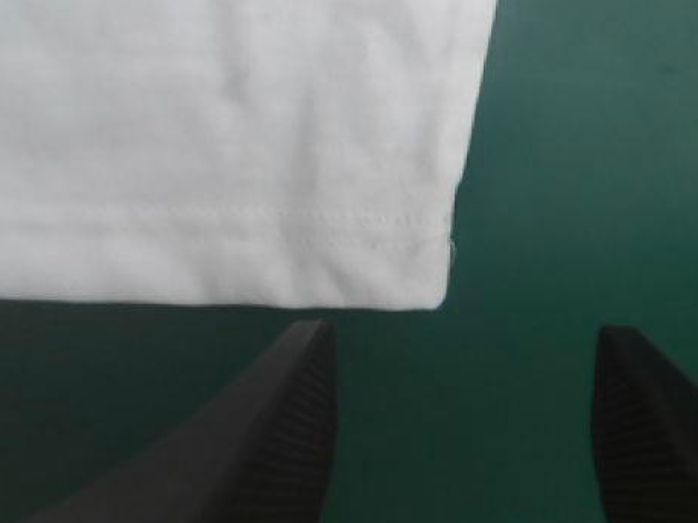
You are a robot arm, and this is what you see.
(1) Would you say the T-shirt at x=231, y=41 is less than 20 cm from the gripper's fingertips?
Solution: Yes
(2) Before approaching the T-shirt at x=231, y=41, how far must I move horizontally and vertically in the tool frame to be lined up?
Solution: 4.9 cm left, then 4.5 cm up
